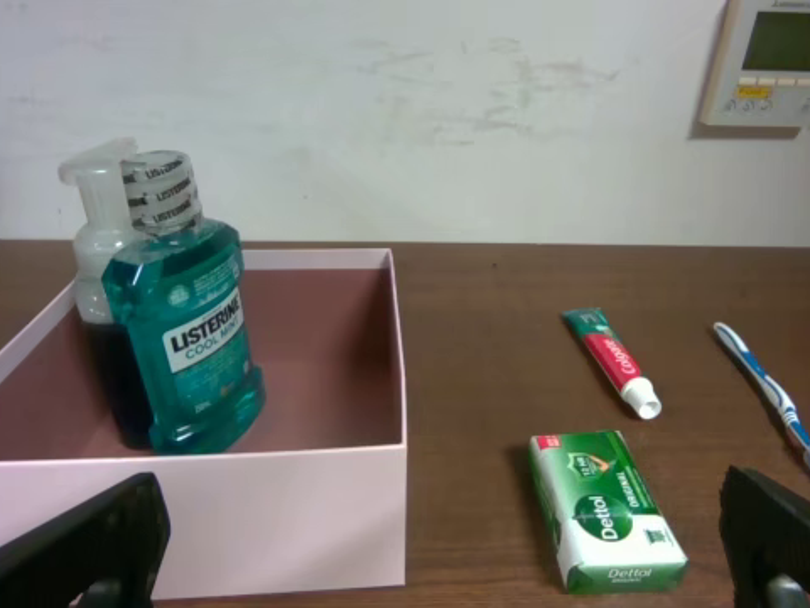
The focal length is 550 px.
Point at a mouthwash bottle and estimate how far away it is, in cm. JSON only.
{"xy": [172, 272], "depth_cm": 26.2}
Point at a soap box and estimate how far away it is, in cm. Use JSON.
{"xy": [615, 542], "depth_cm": 25.5}
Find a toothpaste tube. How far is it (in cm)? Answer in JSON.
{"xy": [586, 320], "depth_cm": 46.3}
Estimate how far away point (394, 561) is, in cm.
24.5
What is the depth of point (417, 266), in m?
0.58
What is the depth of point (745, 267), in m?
0.61
